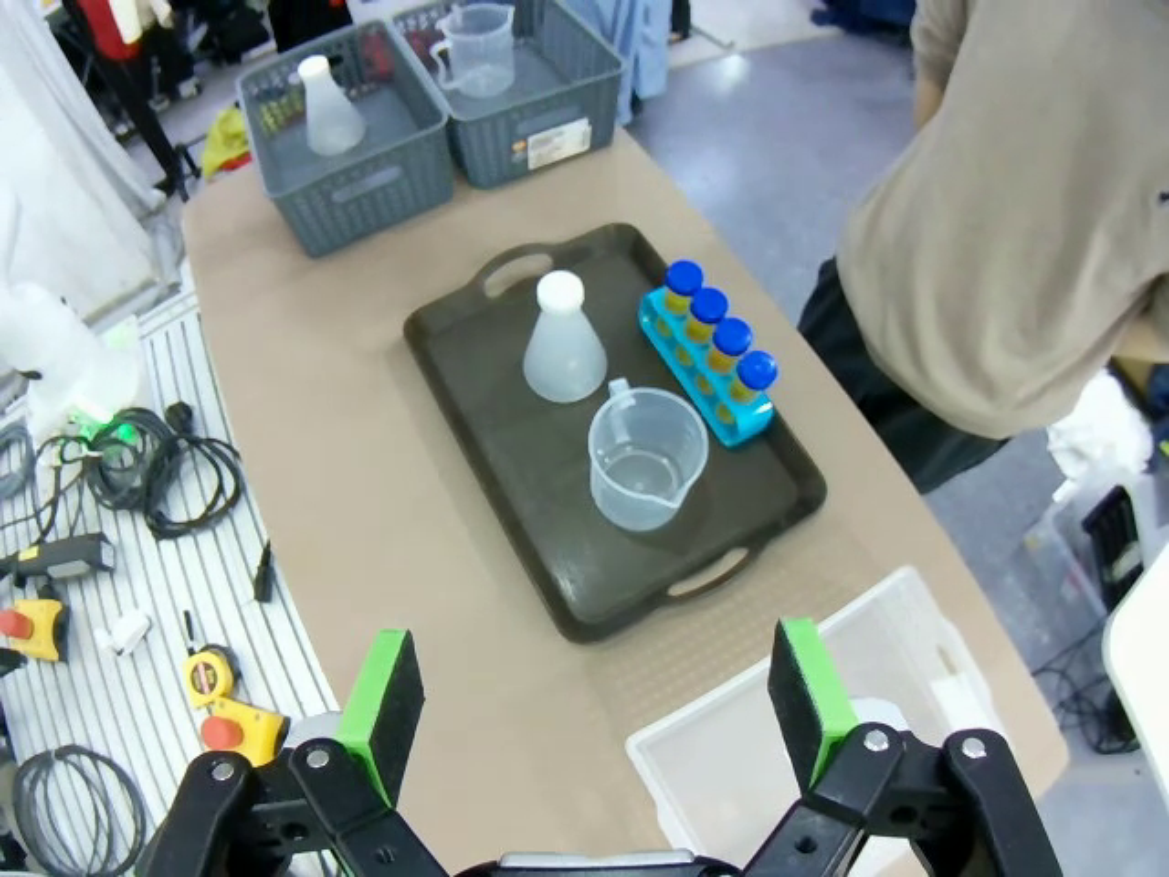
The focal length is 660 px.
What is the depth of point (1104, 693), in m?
1.325
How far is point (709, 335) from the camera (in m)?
0.608
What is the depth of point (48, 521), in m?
0.714
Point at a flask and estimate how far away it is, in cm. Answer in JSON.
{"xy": [561, 340], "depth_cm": 58.7}
